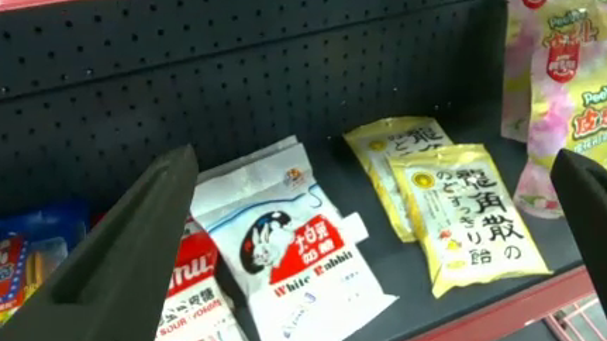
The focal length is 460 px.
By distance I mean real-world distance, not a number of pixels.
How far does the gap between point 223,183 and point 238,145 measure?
0.291 ft

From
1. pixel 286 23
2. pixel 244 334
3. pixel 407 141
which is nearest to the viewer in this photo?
pixel 244 334

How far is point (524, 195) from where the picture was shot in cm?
52.0

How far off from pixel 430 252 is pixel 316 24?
0.908 feet

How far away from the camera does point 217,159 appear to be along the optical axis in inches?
23.00

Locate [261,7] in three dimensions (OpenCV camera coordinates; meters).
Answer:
(-0.042, -0.165, 0.481)

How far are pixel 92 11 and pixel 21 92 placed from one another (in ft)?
0.340

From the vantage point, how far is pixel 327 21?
51.4 cm

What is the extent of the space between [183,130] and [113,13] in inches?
5.74

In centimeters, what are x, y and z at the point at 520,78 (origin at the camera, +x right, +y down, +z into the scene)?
(27.7, -11.7, 57.0)

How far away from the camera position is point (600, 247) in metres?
0.101

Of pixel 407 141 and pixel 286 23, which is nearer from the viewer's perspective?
pixel 286 23

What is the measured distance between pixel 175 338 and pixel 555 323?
705 millimetres

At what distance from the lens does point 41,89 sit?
0.460m

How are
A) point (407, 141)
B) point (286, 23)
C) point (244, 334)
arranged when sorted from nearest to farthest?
point (244, 334), point (286, 23), point (407, 141)

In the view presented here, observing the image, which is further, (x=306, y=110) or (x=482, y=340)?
(x=306, y=110)

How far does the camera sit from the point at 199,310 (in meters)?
0.423

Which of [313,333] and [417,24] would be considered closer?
[313,333]

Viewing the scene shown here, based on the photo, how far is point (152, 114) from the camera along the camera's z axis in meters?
0.516

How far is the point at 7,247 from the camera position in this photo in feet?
1.628

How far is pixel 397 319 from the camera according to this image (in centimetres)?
44.8

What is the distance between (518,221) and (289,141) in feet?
0.960

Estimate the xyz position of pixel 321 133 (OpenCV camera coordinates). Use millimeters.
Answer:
(26, -48, 615)
